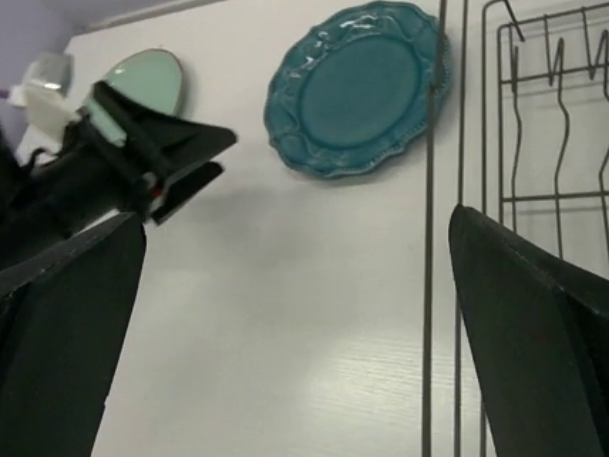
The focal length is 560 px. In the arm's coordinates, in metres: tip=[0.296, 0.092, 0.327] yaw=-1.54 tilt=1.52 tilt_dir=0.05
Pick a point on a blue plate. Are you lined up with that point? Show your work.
Blue plate: at (346, 104)
Going straight down, the gripper lands at: (533, 421)
Offset right in the image ≈ -0.109 m
Offset up in the image ≈ 0.300 m
Image right, in the arm's axes = (cos(yaw), sin(yaw)) = (cos(-1.54), sin(-1.54)) = (0.031, -1.000)
Image up, in the arm's axes = (-sin(yaw), cos(yaw)) = (1.000, 0.031)
Move = offset right × image right + offset up × image up = -0.109 × (0.031, -1.000) + 0.300 × (1.000, 0.031) = (0.297, 0.118) m
Goal = tip + move = (0.296, 0.092) + (0.297, 0.118) = (0.593, 0.210) m
Length of the move = √(0.297² + 0.118²) = 0.320 m
Lined up (within 0.02 m)? 0.320 ≥ 0.02, so no
